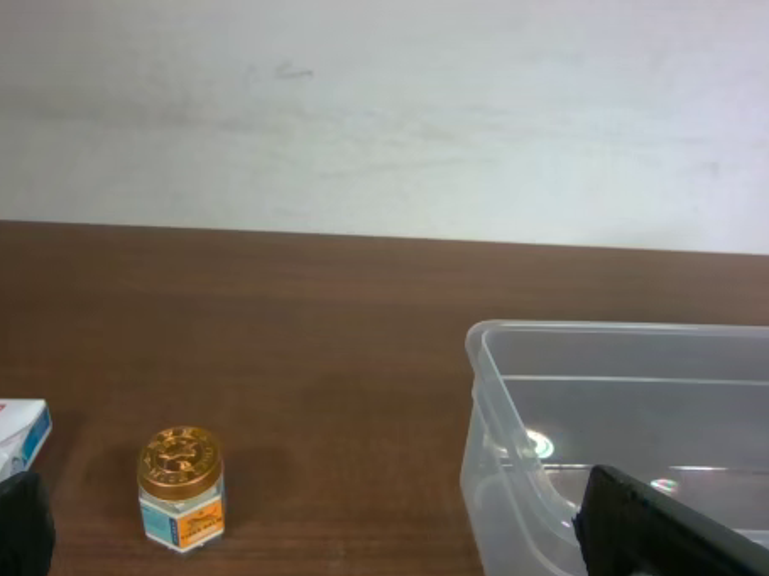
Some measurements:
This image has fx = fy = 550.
To avoid the container seen at (715, 407), the gripper should sidestep left.
The correct sideways move for the gripper to line up with the jar is to the left.
direction to move the gold lid to reach the container seen at (715, 407), left or right: right
